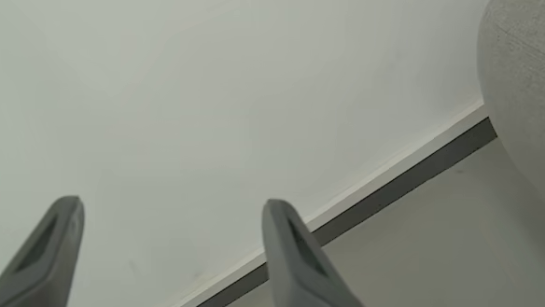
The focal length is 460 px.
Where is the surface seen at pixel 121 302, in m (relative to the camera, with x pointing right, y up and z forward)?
(-0.303, -0.303, 0.867)

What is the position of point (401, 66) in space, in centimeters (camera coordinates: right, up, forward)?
(17.5, 12.0, 69.0)

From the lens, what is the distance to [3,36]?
59.0cm

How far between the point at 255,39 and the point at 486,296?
442 millimetres

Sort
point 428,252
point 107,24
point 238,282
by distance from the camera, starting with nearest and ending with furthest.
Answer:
point 107,24 → point 428,252 → point 238,282

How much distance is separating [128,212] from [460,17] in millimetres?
574

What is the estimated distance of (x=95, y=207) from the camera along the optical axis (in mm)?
747

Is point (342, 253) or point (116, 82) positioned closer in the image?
point (116, 82)

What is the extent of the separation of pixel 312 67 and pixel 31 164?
18.49 inches

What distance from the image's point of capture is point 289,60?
66.3cm

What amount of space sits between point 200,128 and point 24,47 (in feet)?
0.923

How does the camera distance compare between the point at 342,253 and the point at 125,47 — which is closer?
the point at 125,47

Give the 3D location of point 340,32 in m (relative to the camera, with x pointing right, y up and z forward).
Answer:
(0.087, 0.163, 0.653)

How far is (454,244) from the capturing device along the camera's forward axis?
687mm

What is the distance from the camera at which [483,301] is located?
0.606m

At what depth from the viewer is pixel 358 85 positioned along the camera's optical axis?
694 mm

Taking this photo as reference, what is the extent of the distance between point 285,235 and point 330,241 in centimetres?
75.3

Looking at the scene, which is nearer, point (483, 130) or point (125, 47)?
point (125, 47)

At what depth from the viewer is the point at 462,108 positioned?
734 millimetres

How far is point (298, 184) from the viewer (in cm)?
76.9

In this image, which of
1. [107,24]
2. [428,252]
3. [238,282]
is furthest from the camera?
[238,282]

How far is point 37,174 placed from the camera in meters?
0.703

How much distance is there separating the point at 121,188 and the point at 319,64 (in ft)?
1.210
